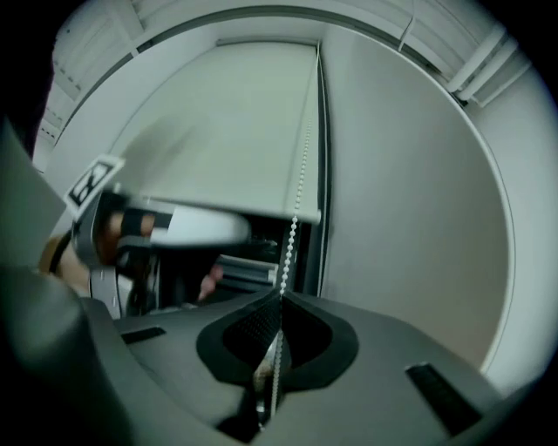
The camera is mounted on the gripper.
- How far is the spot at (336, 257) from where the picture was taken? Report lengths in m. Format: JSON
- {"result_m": 0.210}
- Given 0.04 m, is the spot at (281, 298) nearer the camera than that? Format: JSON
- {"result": false}
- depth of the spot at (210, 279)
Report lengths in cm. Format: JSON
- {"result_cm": 12.1}
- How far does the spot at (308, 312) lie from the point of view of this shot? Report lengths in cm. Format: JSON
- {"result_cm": 6.7}
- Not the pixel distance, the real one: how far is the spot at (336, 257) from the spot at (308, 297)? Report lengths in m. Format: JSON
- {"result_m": 0.144}
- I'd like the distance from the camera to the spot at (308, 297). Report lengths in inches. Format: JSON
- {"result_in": 3.4}
